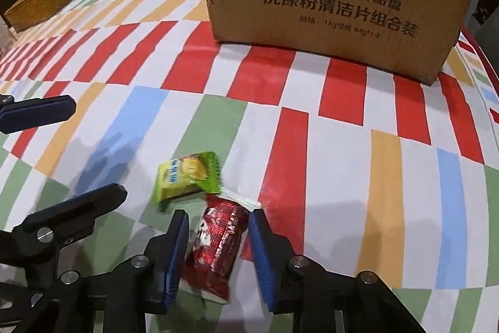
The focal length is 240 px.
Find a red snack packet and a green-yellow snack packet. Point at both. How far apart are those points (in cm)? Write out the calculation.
Red snack packet: pixel (221, 240), depth ~ 11.7 cm
Green-yellow snack packet: pixel (188, 176), depth ~ 14.1 cm
Gap across the image ~ 3.6 cm
Depth gap = 14.1 - 11.7 = 2.4 cm
Straight-line distance = sqrt(gap across the image**2 + depth gap**2) = sqrt(3.6**2 + 2.4**2) = 4.3 cm
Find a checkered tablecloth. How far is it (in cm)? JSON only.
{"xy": [145, 113], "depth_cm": 19.2}
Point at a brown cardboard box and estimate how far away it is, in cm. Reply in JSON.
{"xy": [328, 0], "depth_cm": 14.5}
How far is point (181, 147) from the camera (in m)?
0.17
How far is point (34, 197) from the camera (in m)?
0.17
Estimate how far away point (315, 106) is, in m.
0.17
